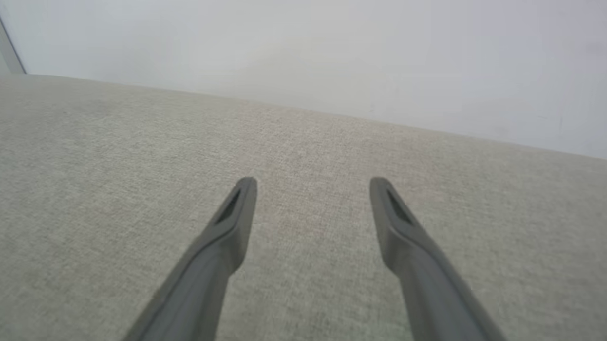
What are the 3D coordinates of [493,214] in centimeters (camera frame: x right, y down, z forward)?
(11.0, 2.6, 16.2)

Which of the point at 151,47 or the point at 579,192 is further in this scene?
the point at 151,47

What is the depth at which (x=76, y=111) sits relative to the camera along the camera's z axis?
280mm

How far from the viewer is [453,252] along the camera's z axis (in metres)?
0.138

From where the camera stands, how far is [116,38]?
606 millimetres

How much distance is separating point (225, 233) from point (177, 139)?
17.1 cm

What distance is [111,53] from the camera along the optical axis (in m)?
0.633

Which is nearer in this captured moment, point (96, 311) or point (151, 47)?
point (96, 311)

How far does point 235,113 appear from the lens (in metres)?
0.292

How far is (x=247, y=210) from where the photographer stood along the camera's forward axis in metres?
0.096

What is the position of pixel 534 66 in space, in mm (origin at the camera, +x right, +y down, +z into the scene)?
(319, -144, 378)

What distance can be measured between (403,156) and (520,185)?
8.1 cm

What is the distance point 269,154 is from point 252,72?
370 millimetres

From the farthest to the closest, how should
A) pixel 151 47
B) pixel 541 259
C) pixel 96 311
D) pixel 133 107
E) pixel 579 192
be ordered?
pixel 151 47 > pixel 133 107 > pixel 579 192 > pixel 541 259 > pixel 96 311

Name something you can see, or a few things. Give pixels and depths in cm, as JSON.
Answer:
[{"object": "pale wall", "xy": [347, 32], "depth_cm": 44.0}]

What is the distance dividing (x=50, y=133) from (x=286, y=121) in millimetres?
200

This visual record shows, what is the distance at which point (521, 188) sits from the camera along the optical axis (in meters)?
0.188

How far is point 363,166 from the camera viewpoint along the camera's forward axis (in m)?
0.202
